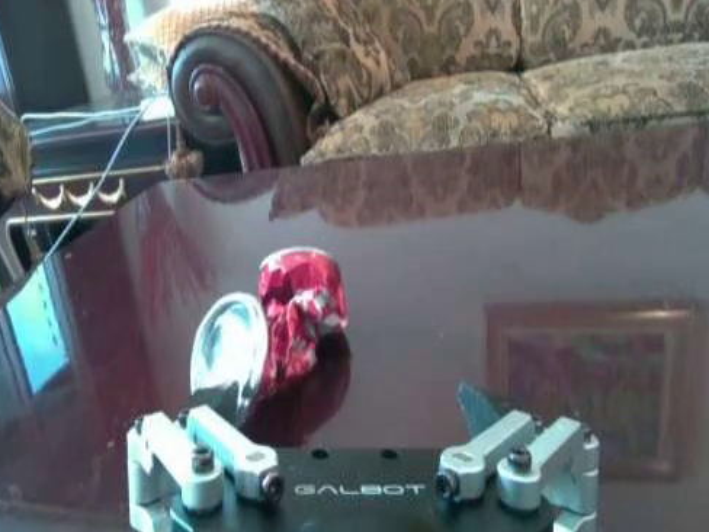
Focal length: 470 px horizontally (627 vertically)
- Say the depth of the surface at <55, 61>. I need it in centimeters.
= 202.2
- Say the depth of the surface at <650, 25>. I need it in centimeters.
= 135.0
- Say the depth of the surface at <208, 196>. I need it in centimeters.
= 61.1
